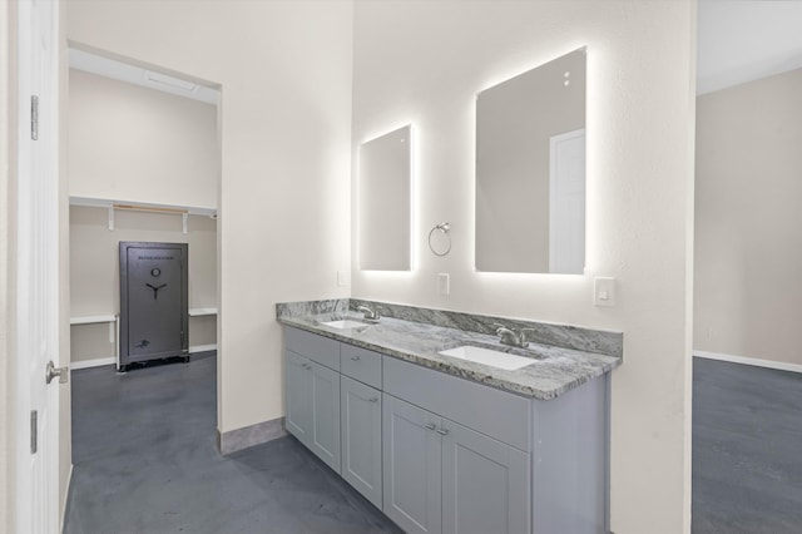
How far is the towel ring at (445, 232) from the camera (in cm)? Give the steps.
Edge pixels: (439, 223), (439, 257)
True span ≈ 22.2 cm
Span in the image = 257 − 223 = 34 px
Focal length ≈ 370 px
Distance = focal length × true span / span in the image = 370 × 22.2 / 34 = 241.6 cm
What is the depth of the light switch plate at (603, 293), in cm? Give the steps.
Edge pixels: (604, 276), (604, 306)
True span ≈ 13.3 cm
Span in the image = 306 − 276 = 30 px
Distance = focal length × true span / span in the image = 370 × 13.3 / 30 = 164.0 cm
